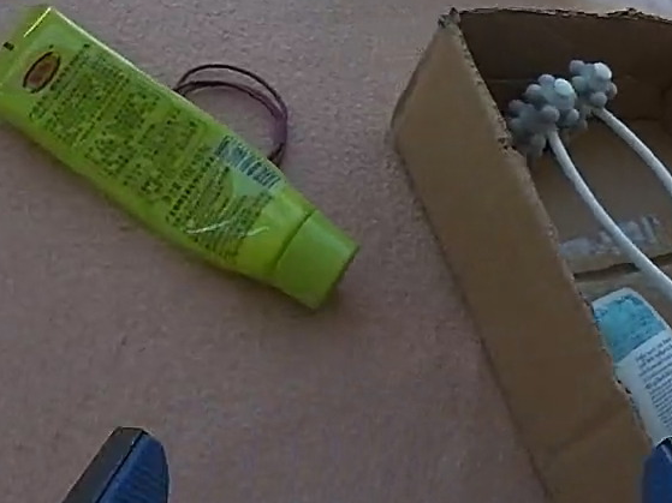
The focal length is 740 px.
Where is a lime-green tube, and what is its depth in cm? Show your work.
Location: (71, 91)
Edge pixels: (131, 213), (204, 111)
Span in the image = √((204 - 131)² + (213 - 111)²) = 125 px
True span ≈ 4.2 cm
Distance from the camera = focal length · true span / span in the image = 740 · 4.2 / 125 = 24.9 cm
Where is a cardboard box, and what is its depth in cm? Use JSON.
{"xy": [524, 249], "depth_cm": 23.0}
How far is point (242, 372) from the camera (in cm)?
22.8
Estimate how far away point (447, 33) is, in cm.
25.4
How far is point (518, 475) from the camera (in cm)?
24.2
